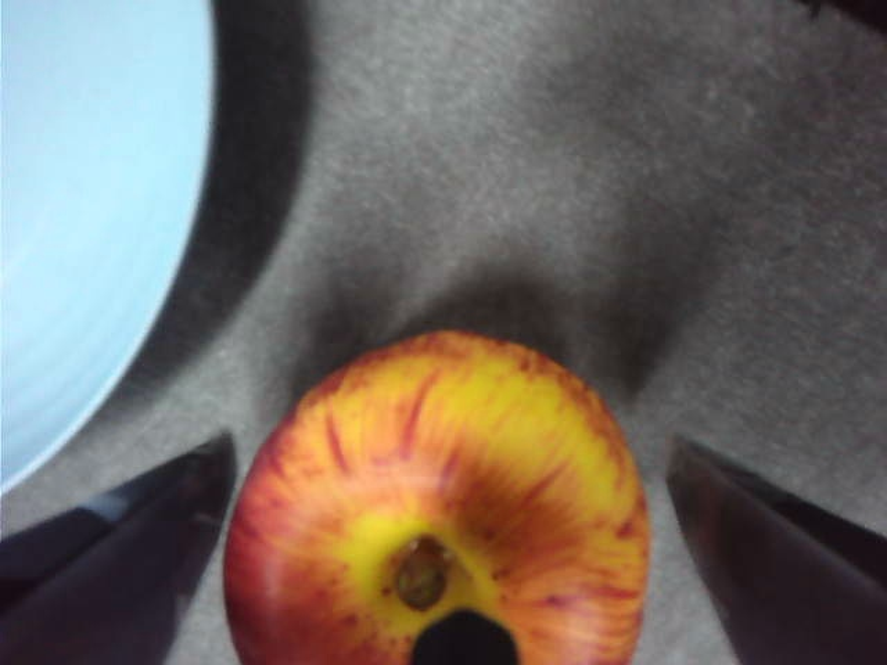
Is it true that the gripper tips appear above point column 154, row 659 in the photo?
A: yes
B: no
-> A
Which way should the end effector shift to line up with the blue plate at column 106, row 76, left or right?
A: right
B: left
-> B
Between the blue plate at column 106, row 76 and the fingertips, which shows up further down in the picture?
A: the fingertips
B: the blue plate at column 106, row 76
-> A
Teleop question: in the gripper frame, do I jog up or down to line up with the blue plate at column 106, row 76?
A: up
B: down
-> A
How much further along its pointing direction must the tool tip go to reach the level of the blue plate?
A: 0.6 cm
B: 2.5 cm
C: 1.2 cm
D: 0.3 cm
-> B
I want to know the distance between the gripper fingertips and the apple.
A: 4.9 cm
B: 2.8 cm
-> A
